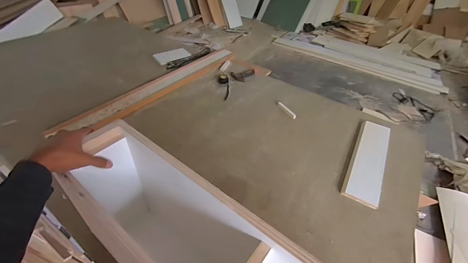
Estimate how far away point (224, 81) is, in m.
1.282
